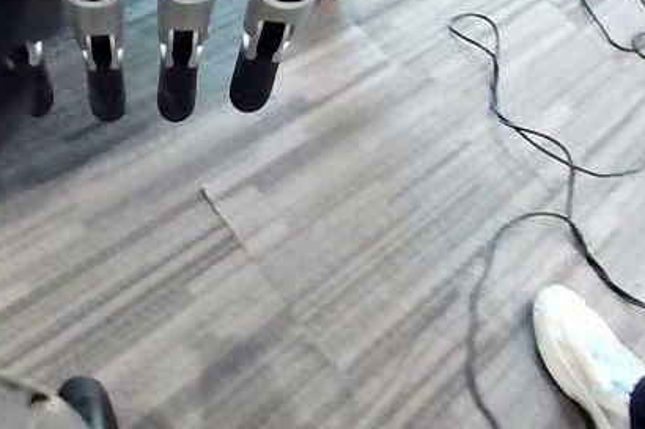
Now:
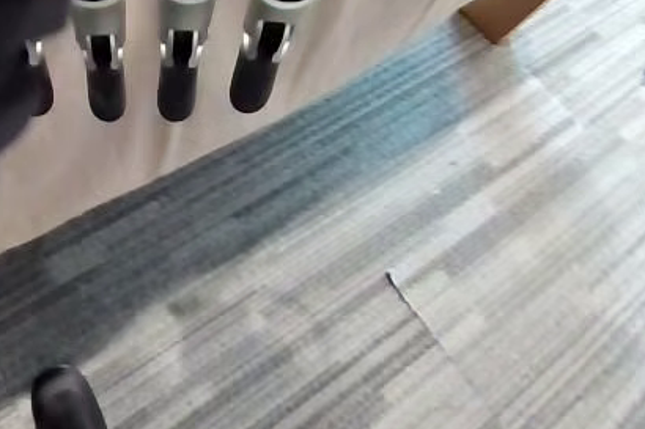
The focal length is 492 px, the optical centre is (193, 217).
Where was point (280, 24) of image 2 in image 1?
on the gripper
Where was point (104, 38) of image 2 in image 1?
on the gripper
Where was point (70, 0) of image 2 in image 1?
on the gripper
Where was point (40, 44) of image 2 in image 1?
on the gripper
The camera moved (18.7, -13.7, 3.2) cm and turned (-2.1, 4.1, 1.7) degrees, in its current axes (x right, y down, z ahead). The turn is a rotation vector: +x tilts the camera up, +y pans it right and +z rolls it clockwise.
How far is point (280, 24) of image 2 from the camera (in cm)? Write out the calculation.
In image 1: it moves with the camera, so can't triangulate
Estimated depth: about 14.3 cm
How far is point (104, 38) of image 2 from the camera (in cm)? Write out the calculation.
In image 1: it moves with the camera, so can't triangulate
Estimated depth: about 14.5 cm
